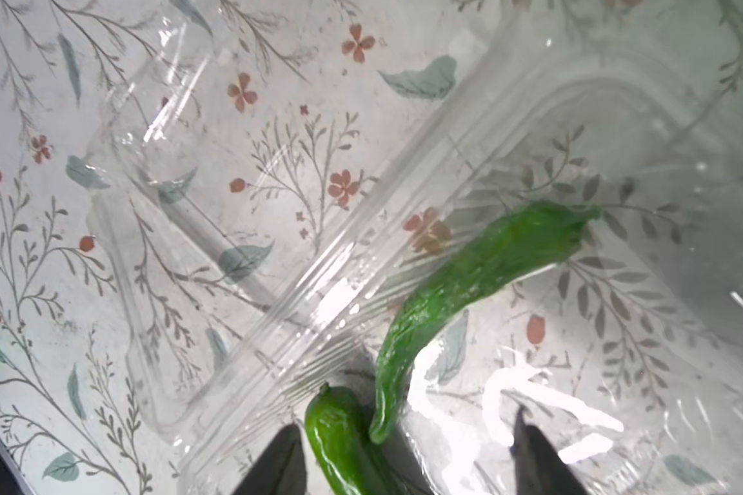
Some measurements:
Starting from the current fingertip position, how should the arm move in the gripper frame to reach the pepper near column 533, row 237 (cm)? Tell me briefly.
I'd say 3.4 cm right, 2.4 cm up and 4.5 cm forward.
